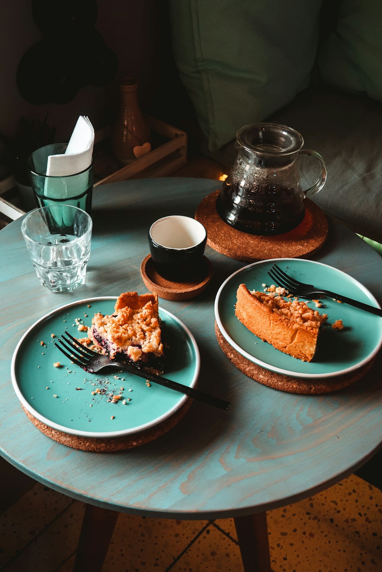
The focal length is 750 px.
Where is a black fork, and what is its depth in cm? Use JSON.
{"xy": [104, 362], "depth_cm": 79.9}
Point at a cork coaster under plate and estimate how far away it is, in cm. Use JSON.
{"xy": [110, 441], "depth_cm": 74.3}
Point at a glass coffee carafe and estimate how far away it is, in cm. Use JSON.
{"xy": [266, 181], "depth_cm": 98.1}
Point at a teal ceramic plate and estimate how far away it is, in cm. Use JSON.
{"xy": [78, 386], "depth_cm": 78.5}
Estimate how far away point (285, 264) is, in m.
0.96
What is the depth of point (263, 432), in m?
0.77
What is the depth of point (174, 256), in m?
0.89
